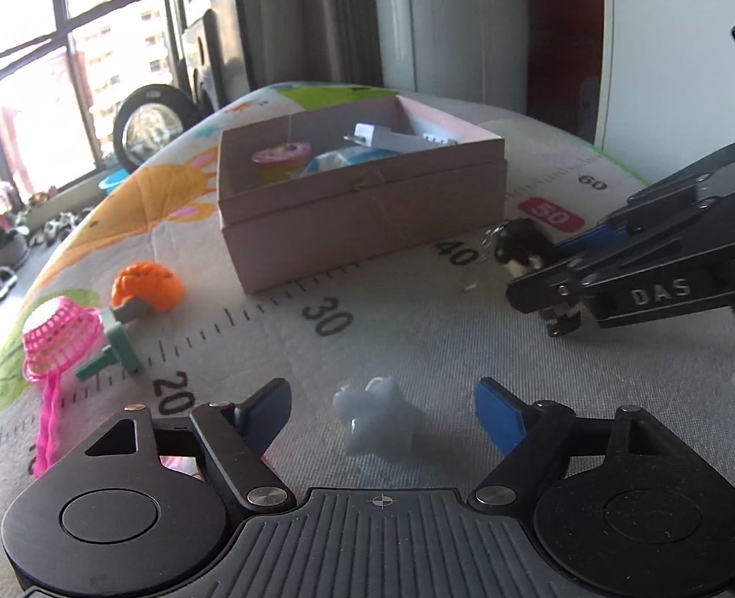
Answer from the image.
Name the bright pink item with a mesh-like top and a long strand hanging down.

A pink plastic toy net or basket

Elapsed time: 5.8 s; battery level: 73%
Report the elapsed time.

The elapsed time is 5.8 s.

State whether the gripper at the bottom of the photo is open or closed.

It is open

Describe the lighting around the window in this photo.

The window is very bright and overexposed, with daylight coming in from the left.

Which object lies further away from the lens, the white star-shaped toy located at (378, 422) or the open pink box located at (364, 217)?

The open pink box

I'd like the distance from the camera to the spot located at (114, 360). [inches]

7.4 inches

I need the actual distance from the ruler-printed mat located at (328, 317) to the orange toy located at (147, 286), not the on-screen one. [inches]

5.1 inches

